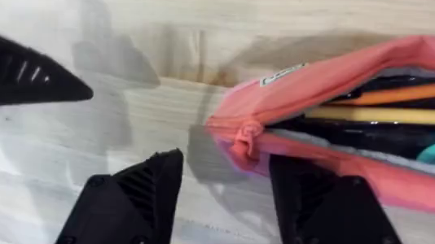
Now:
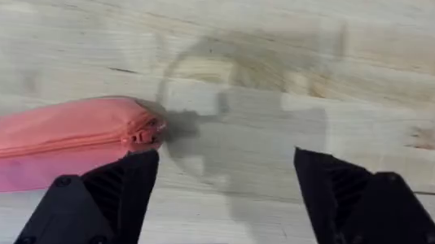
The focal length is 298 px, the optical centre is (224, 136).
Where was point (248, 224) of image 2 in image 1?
out of view
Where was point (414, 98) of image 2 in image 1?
out of view
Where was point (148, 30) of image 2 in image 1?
out of view
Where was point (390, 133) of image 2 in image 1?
out of view
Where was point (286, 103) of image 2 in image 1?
out of view
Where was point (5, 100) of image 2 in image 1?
[296, 52]
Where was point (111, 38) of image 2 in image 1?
out of view
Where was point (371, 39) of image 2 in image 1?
out of view
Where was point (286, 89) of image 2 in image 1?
out of view
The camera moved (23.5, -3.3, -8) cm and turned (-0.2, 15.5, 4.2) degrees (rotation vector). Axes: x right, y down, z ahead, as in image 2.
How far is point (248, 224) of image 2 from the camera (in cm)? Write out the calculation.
In image 1: out of view, so can't triangulate
Estimated depth ≈ 38.2 cm
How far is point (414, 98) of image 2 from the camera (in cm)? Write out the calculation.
In image 1: out of view, so can't triangulate
Estimated depth ≈ 36.3 cm
